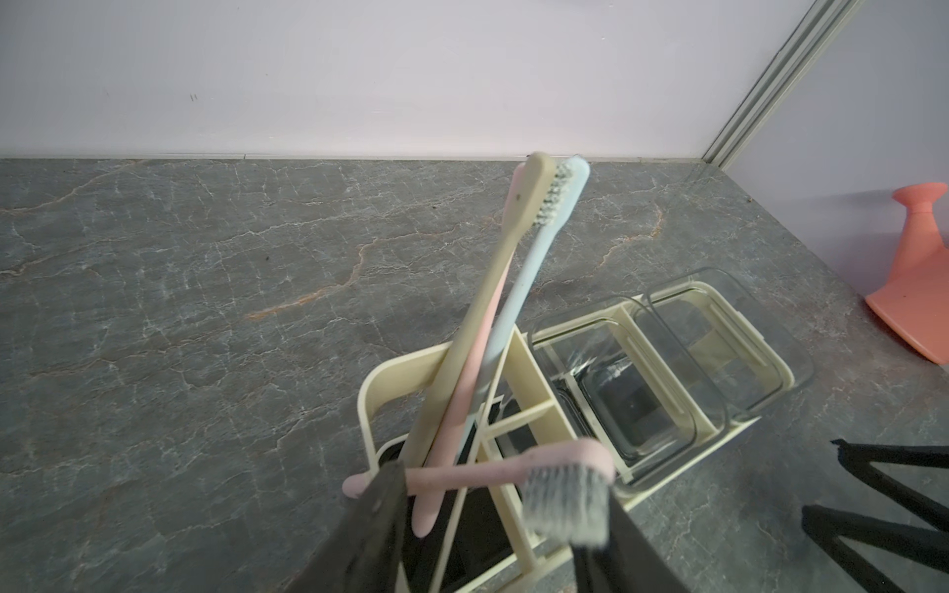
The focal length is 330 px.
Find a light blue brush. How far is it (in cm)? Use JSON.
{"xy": [571, 176], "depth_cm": 10.6}
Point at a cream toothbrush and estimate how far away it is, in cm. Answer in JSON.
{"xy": [529, 204], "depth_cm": 10.7}
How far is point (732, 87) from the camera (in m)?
0.54
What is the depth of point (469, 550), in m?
0.18
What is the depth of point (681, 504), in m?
0.23
